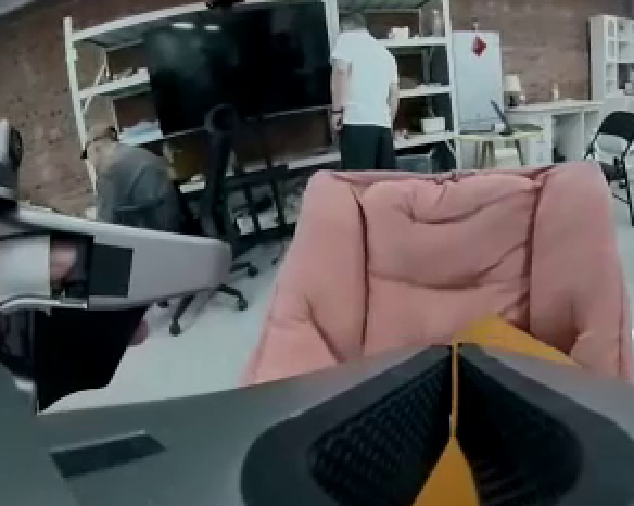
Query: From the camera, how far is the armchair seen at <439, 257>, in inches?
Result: around 24.4 inches
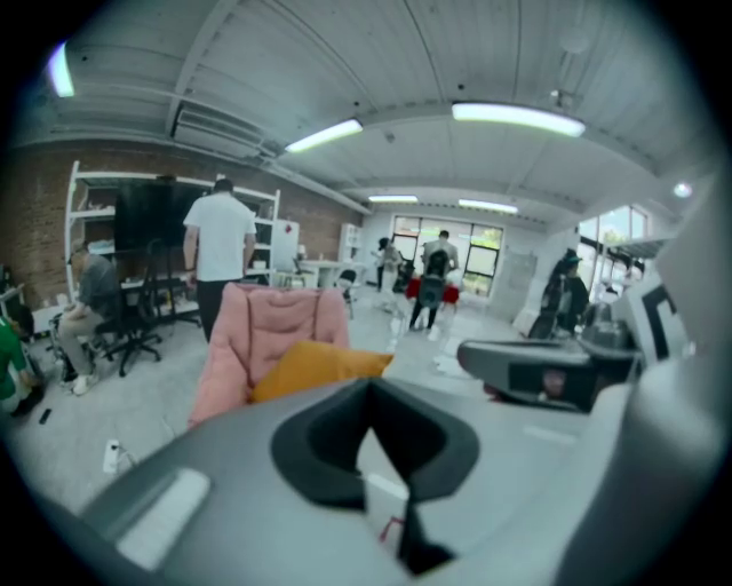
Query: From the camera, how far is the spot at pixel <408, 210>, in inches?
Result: around 200.5 inches
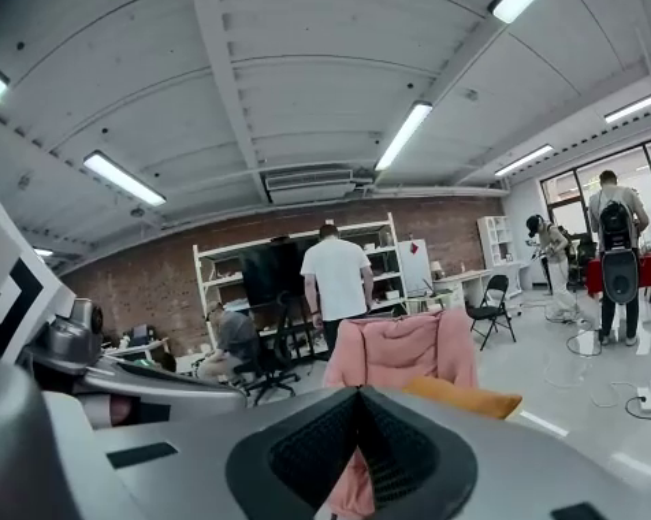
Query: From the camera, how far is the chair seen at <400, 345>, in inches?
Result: around 33.1 inches
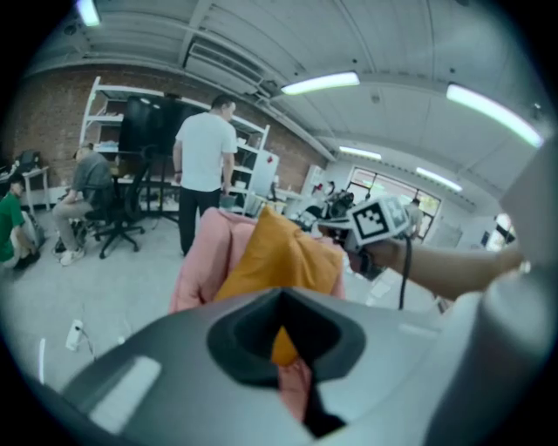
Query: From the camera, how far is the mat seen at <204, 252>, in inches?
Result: around 16.3 inches
